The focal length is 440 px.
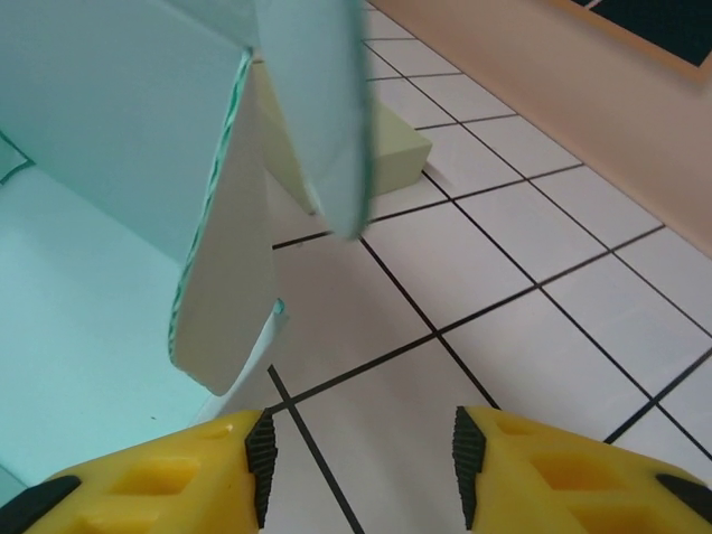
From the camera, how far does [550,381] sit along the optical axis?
0.861ft

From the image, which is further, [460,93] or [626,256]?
[460,93]

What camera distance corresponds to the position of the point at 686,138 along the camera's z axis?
1.373 ft

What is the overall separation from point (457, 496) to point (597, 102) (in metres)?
0.448

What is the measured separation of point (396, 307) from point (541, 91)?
0.393m

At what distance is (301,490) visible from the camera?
19.2 centimetres

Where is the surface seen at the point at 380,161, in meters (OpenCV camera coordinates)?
(0.017, -0.075, 0.315)

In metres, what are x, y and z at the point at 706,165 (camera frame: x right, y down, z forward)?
(0.328, -0.095, 0.410)

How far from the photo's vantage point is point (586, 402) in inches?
10.13

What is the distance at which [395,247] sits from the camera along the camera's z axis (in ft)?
1.023

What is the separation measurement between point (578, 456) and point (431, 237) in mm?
265

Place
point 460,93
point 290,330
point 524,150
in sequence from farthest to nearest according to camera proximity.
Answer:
point 460,93
point 524,150
point 290,330

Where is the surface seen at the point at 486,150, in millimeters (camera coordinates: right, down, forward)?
(129, -116, 439)

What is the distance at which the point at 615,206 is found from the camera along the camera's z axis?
0.421m

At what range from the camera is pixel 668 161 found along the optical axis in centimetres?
43.5

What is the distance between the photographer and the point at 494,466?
0.242ft

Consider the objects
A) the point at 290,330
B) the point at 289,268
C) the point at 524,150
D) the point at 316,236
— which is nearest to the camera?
the point at 290,330

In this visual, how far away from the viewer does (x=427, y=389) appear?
0.240 m

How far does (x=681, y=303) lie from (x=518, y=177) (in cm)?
16.9

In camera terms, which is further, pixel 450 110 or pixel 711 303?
pixel 450 110

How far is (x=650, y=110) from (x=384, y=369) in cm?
40.0

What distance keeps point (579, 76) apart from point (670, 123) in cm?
10.9
